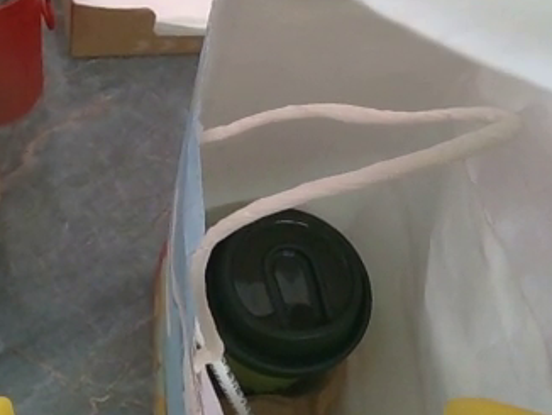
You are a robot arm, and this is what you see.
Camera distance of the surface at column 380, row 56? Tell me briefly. About 270 mm from the camera.
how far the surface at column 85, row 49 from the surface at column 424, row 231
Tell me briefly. ~323 mm
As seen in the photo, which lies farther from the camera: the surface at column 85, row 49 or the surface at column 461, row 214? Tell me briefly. I think the surface at column 85, row 49.
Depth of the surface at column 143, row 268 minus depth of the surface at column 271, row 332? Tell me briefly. 139 mm more distance.
